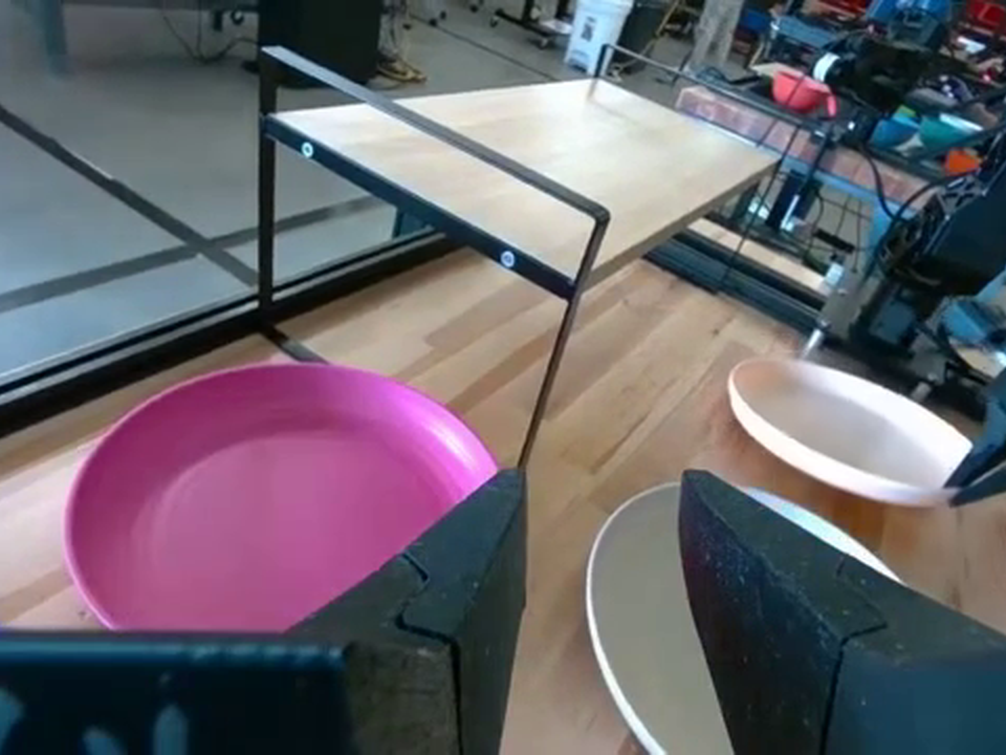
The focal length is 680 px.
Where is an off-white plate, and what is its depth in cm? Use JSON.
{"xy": [642, 630], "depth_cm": 34.1}
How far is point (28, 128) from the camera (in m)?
2.319
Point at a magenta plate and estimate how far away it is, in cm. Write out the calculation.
Position in the image: (279, 472)
Opposite edges: (89, 601), (408, 388)
Size in pixels = sqrt((408 - 89)^2 + (601 - 388)^2) = 384 px
Actual size: about 18.7 cm
Distance from the camera = focal length * actual size / size in pixels = 680 * 18.7 / 384 = 33.1 cm
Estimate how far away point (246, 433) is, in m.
0.365
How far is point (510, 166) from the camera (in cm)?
29.5
